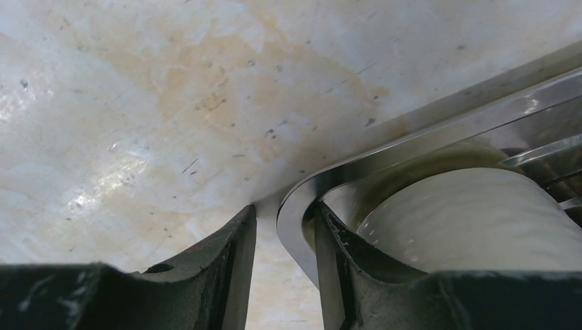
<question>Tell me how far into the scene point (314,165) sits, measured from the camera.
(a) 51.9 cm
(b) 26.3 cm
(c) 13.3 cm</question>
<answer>c</answer>
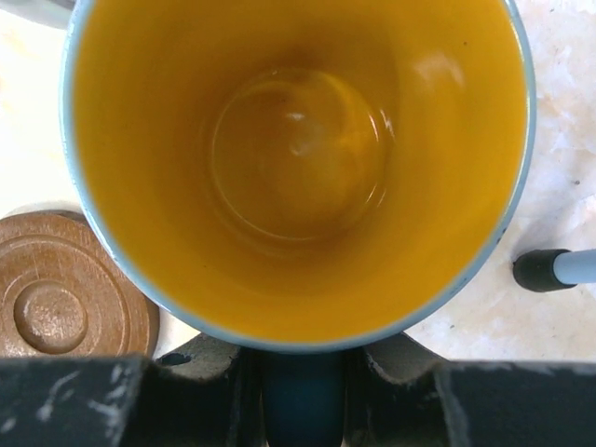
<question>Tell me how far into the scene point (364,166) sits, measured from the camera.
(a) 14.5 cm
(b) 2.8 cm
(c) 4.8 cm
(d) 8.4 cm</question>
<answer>a</answer>
